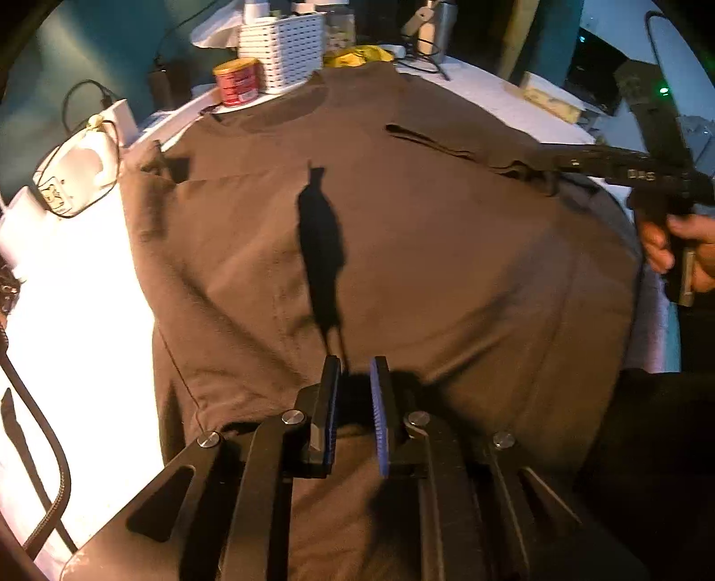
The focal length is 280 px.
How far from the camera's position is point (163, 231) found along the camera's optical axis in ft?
0.504

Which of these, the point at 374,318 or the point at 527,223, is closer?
the point at 374,318

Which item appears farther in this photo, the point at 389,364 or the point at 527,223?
the point at 527,223

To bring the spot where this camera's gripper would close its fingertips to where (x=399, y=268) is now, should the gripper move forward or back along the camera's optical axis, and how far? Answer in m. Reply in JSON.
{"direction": "forward", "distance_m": 0.028}

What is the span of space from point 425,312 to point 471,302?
28mm

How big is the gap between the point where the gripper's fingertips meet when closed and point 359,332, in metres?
0.019

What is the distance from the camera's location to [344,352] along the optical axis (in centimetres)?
13.4

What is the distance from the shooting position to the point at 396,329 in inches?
5.51

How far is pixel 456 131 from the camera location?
237mm

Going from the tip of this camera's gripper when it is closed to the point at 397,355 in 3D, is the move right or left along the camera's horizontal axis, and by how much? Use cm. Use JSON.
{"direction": "right", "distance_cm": 2.0}

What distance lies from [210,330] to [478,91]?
49.3 cm

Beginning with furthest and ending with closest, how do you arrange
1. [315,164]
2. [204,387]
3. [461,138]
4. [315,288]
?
[461,138]
[315,164]
[315,288]
[204,387]

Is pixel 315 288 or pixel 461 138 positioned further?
pixel 461 138

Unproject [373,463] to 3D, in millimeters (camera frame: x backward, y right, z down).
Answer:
(-109, 8, 76)

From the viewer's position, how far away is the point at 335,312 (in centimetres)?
14.5

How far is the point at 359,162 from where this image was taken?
205 millimetres

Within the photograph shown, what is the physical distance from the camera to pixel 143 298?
0.467 feet

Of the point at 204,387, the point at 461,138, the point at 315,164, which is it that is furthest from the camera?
the point at 461,138

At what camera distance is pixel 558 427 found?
114mm

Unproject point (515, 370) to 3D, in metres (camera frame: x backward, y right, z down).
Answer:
(-0.130, 0.088, 0.041)

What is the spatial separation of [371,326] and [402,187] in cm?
11.2

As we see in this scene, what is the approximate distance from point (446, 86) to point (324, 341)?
42.8 centimetres

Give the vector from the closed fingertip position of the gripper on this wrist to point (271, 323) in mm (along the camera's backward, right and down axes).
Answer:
(-3, -42, -21)

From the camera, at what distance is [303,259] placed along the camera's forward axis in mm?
159

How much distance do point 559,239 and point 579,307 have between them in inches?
2.42

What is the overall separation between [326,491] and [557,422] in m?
0.131

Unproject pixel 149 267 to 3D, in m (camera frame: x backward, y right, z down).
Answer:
(-0.137, -0.130, -0.018)
